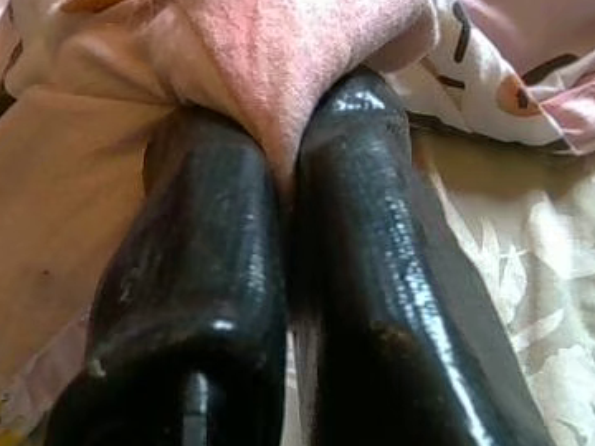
Which one is more distant from the lens: the spot at pixel (536, 161) or the spot at pixel (88, 91)?
Answer:
The spot at pixel (536, 161)
distance from camera to the spot at pixel (99, 210)?
Answer:
11.2 cm
So how much further back is the spot at pixel (554, 341) than the spot at pixel (376, 23), then?
Answer:
27.5 cm
How far is the spot at pixel (466, 139) from me, looking through this camera?
Answer:
41.0 cm
How far does the spot at pixel (499, 27) lie from the point of view of this shot?
Answer:
39.2 cm
